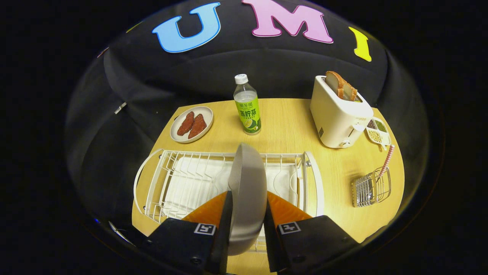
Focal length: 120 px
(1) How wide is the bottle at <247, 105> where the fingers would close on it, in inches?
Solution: 2.2 in
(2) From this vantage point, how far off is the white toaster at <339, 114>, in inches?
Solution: 8.7 in
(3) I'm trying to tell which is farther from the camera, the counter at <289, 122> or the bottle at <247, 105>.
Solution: the counter
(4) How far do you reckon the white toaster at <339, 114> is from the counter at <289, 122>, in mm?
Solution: 195 mm
